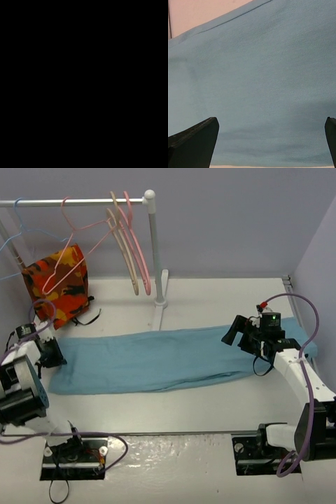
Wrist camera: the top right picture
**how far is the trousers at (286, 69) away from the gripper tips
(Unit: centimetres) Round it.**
12 centimetres.

